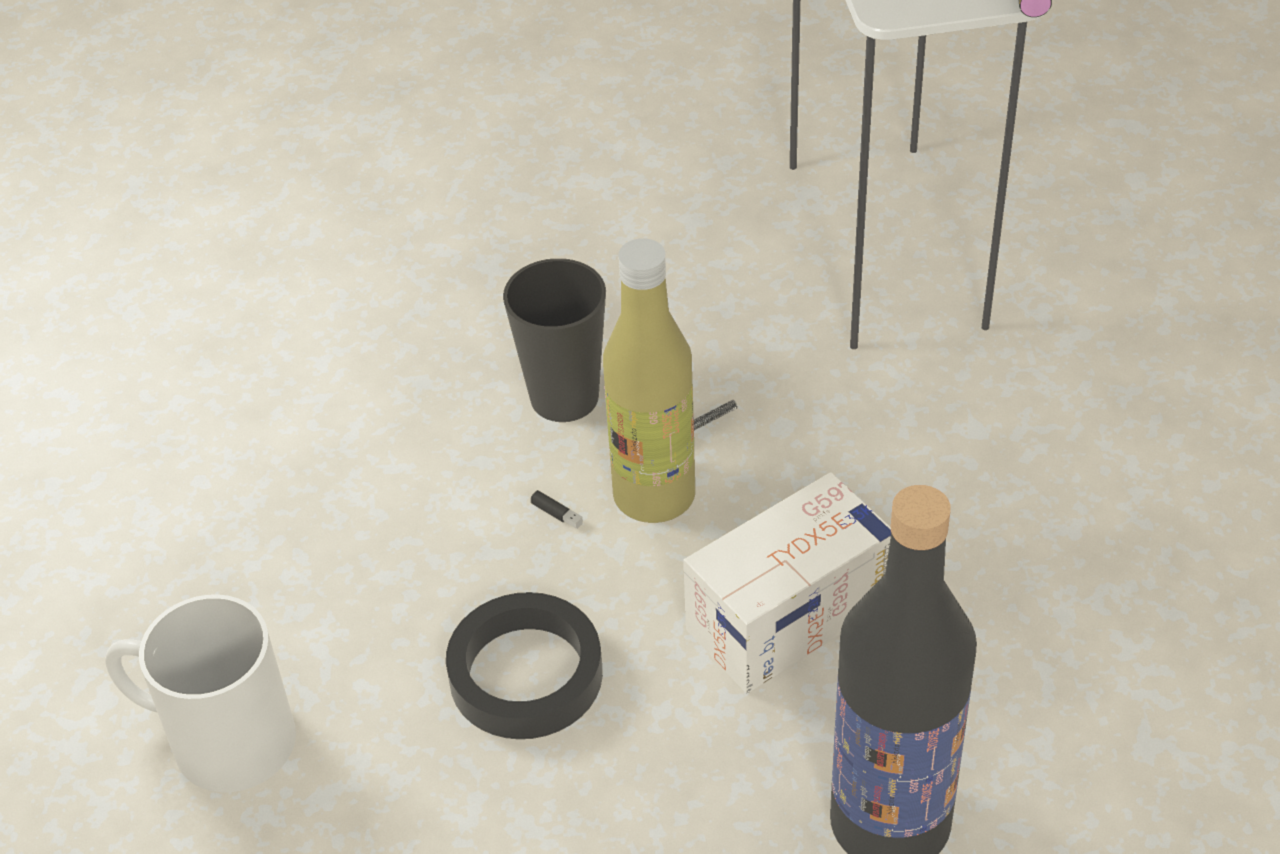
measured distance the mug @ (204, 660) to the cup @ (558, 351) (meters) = 0.33
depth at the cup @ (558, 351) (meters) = 1.43
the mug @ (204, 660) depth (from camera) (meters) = 1.31
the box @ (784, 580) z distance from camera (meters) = 1.29
